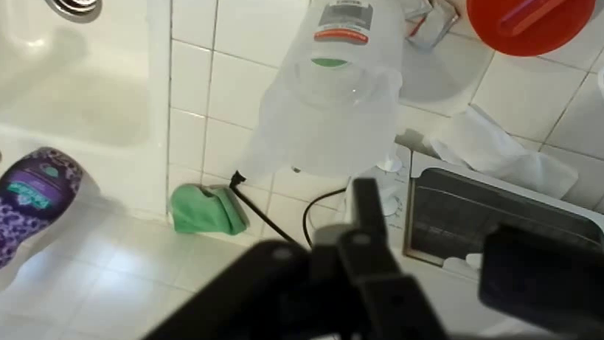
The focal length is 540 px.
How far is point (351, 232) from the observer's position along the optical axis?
131 mm

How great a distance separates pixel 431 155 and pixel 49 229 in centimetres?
63.8

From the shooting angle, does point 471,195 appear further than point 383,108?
Yes

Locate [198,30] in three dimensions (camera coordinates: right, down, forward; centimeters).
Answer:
(-13.1, -17.9, 69.3)

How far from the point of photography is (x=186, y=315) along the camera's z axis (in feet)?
0.33

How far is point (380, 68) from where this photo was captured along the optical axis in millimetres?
460

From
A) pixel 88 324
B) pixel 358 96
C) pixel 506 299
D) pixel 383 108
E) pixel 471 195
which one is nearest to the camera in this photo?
pixel 506 299

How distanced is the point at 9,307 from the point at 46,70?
16.94 inches

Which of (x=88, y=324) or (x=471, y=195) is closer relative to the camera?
(x=471, y=195)

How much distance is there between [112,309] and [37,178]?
23.1cm

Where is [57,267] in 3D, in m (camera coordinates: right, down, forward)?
(-0.383, 0.153, 0.874)

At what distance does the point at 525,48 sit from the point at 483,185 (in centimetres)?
21.2

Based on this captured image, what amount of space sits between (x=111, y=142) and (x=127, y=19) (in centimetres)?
22.2

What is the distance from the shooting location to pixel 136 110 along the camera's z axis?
947 mm

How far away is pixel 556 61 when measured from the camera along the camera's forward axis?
61.3 cm

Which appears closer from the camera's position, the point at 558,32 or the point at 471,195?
the point at 558,32

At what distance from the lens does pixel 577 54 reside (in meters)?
0.60

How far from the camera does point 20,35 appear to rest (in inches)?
39.57

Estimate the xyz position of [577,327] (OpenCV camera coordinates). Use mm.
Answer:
(46, 26, 89)

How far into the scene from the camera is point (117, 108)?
0.95 metres

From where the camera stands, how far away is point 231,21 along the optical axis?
0.67 metres

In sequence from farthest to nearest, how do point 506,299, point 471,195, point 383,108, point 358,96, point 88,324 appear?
point 88,324
point 471,195
point 358,96
point 383,108
point 506,299

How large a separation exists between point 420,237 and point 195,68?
37.2 cm
